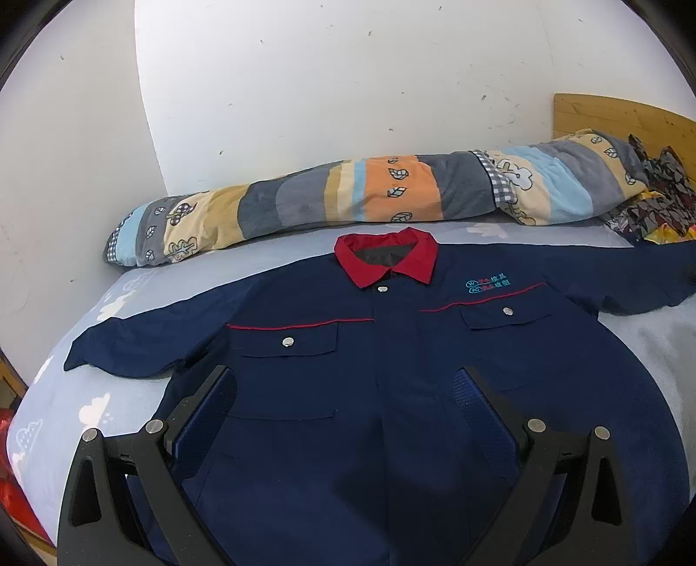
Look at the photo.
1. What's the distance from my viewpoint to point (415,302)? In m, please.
0.335 m
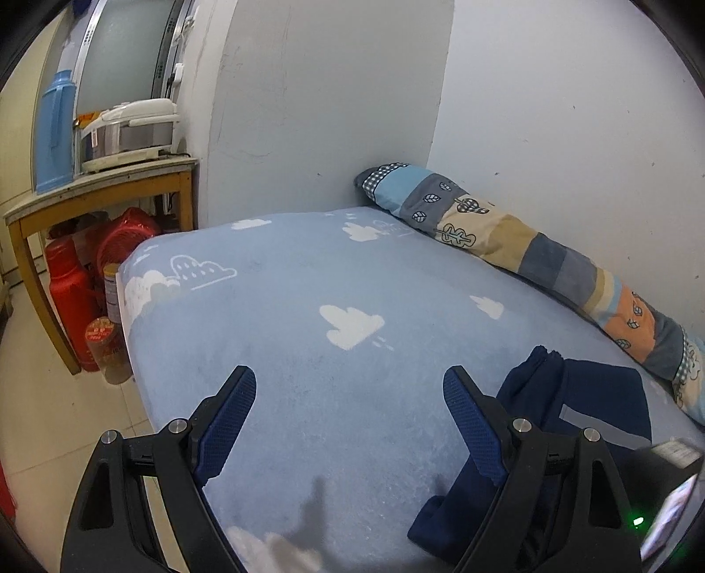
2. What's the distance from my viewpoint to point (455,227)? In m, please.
0.702 m
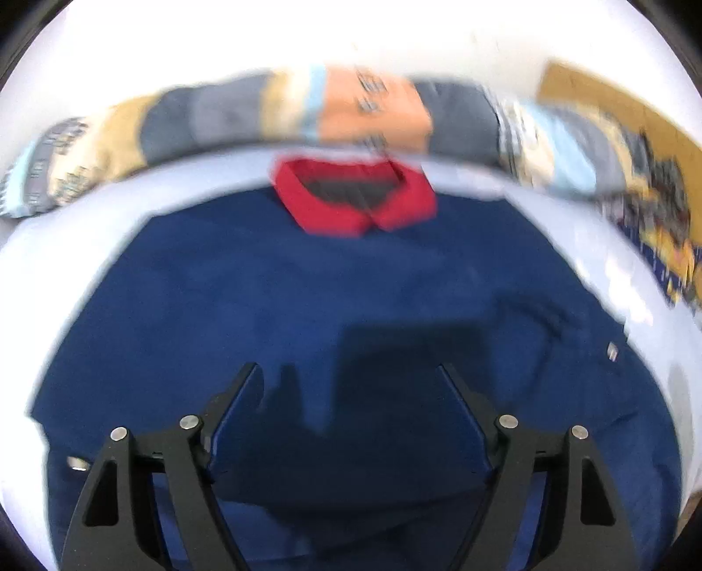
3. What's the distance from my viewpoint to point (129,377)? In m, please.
0.114 m
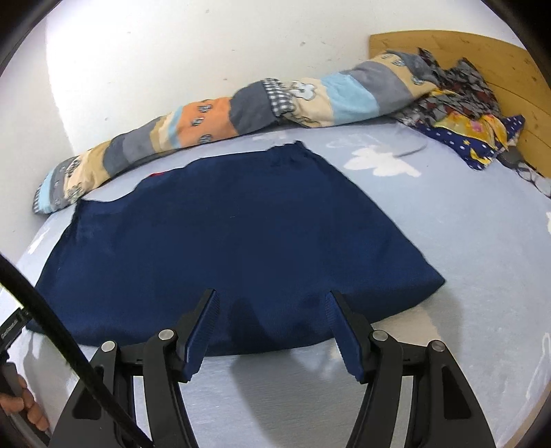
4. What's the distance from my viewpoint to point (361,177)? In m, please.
0.275 m
